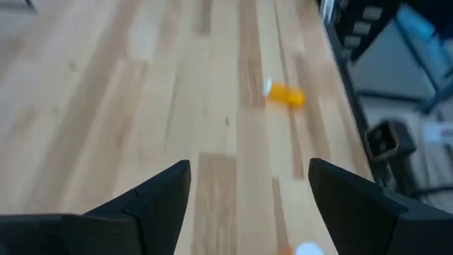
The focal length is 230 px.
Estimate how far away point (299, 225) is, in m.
0.257
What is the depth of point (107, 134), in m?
0.279
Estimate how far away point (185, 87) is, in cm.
33.6
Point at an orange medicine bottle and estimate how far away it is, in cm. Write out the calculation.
Position in the image: (287, 95)
Edge pixels: (281, 102), (287, 85)
Apparent span = √((287 - 281)² + (102 - 85)²) = 18 px
Actual span ≈ 2.6 cm
Depth = focal length · actual span / apparent span = 230 · 2.6 / 18 = 33.2 cm
